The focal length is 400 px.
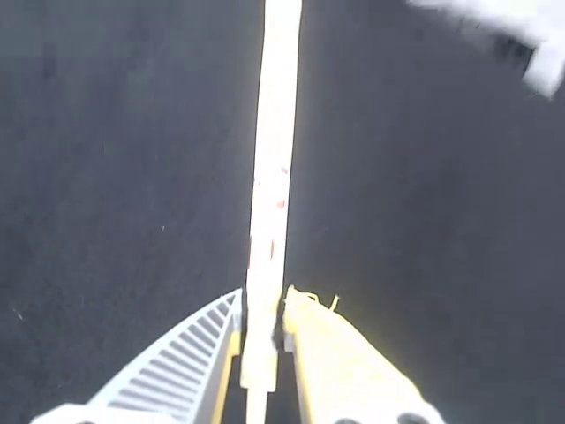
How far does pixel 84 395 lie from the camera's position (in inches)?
6.65

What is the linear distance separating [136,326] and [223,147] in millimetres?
88

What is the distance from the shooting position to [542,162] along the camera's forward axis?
23.8 cm

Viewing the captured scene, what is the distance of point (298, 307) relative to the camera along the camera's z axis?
0.12 m

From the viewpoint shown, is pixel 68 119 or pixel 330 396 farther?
pixel 68 119

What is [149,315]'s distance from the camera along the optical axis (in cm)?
17.7

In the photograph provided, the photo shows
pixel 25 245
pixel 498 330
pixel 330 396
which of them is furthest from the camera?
pixel 498 330

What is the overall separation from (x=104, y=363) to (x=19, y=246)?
0.196 feet

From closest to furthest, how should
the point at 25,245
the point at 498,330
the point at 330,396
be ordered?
the point at 330,396 → the point at 25,245 → the point at 498,330

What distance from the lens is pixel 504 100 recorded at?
0.23 m

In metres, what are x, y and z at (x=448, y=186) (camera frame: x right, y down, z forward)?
(0.096, -0.013, 0.220)

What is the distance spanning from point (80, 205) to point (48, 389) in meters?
0.08

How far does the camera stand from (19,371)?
163 millimetres

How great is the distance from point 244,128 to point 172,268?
0.238 ft

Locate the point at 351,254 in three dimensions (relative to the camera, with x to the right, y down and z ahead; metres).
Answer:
(0.040, 0.023, 0.203)

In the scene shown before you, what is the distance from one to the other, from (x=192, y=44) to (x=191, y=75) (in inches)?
0.55

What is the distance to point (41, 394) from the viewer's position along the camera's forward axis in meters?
0.16

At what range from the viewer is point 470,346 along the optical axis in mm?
222

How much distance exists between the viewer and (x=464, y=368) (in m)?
0.22

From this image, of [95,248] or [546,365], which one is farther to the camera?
[546,365]

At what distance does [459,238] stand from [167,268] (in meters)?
0.16

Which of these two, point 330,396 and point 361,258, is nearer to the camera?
point 330,396

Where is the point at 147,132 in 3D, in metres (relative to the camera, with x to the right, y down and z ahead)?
(-0.056, -0.034, 0.178)
